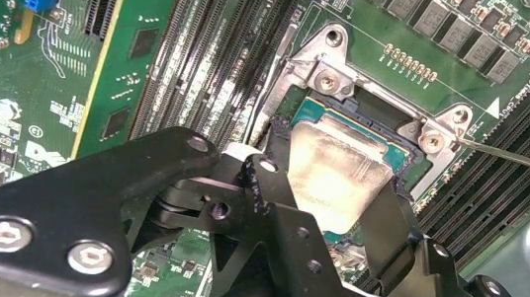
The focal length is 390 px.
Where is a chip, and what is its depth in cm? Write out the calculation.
Position in the image: (117, 120)
Edge pixels: (102, 135), (129, 108)
Span in pixels = sqrt((129 - 102)**2 + (135 - 108)**2) = 38 px
Physical span ~ 1.3 cm
Distance = focal length * physical span / span in pixels = 390 * 1.3 / 38 = 13.3 cm
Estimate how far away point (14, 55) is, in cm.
13.5
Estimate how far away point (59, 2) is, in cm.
12.6
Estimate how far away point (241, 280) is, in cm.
9.3
